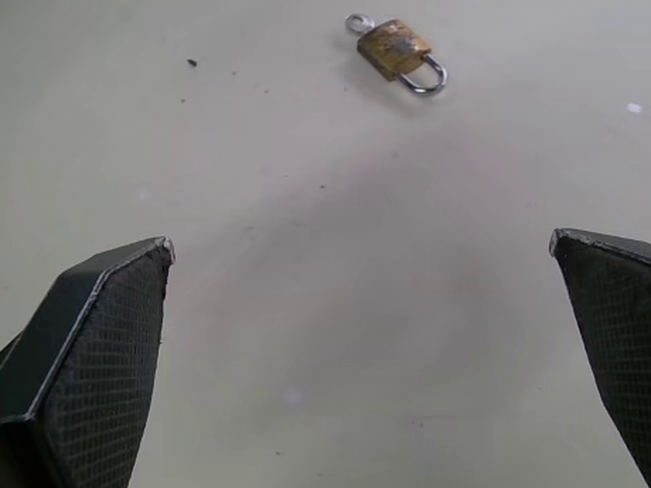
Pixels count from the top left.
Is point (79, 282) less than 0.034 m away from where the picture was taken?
No.

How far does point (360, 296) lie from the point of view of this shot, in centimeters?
16.4

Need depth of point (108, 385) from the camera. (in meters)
0.071

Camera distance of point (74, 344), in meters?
0.064

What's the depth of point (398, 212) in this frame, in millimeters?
181

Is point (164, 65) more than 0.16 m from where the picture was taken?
Yes.

